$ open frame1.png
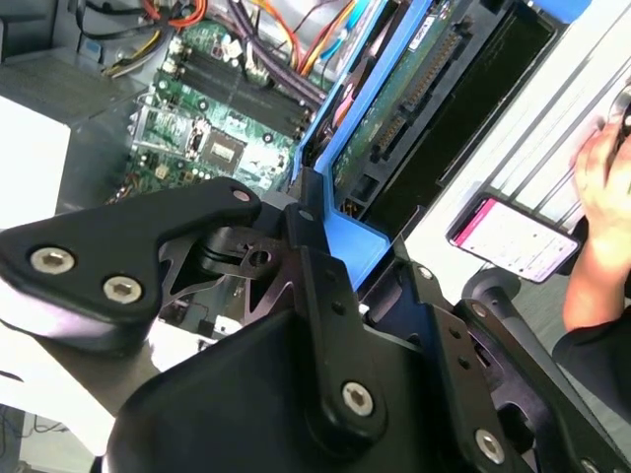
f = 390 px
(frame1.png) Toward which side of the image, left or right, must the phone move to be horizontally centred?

Left

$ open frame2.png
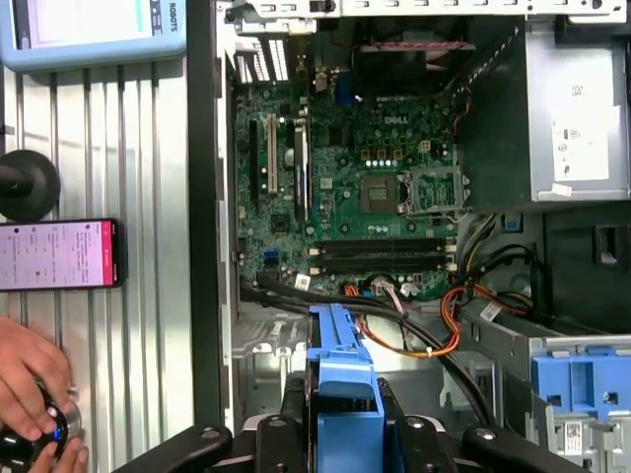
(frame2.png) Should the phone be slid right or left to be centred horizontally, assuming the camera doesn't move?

Right

